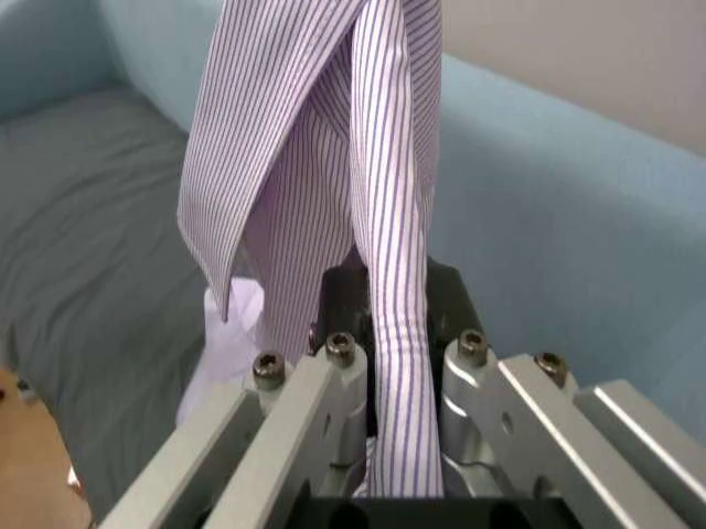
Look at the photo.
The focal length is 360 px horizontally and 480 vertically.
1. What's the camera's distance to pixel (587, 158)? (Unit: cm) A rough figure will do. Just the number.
51
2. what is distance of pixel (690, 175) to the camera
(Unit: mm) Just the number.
472
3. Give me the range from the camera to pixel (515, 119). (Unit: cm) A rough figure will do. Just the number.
57
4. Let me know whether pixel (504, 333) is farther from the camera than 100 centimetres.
No.
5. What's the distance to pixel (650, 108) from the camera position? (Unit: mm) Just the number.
502
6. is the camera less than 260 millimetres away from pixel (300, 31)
Yes.
